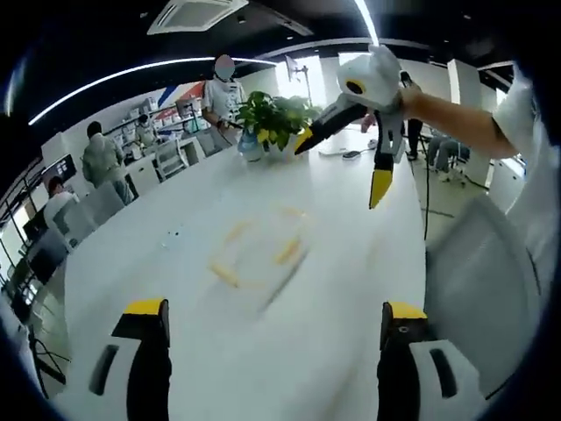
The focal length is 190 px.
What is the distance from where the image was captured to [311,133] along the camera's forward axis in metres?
0.268

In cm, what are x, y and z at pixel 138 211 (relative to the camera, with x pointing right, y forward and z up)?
(-62.9, 66.3, 2.3)

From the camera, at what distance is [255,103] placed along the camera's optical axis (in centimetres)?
70.4

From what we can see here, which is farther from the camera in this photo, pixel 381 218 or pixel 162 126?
pixel 162 126

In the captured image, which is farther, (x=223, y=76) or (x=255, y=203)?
(x=223, y=76)

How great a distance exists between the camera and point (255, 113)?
683 millimetres

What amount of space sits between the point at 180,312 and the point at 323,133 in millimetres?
391

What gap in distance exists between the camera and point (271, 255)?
1.197ft

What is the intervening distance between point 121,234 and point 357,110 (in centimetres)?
81.9

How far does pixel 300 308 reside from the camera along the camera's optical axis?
0.856 ft

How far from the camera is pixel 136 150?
4.089 metres

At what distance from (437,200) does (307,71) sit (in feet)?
7.871

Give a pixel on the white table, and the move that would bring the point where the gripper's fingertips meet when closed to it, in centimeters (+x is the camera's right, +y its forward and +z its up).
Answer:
[351,290], offset (12.0, 14.6, -7.0)

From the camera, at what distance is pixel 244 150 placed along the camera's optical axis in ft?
2.826

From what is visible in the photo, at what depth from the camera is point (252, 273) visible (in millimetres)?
334

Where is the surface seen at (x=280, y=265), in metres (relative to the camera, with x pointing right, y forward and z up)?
(0.002, 0.340, -0.090)

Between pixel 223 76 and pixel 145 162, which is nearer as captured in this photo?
pixel 223 76

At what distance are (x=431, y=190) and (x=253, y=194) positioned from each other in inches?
99.52
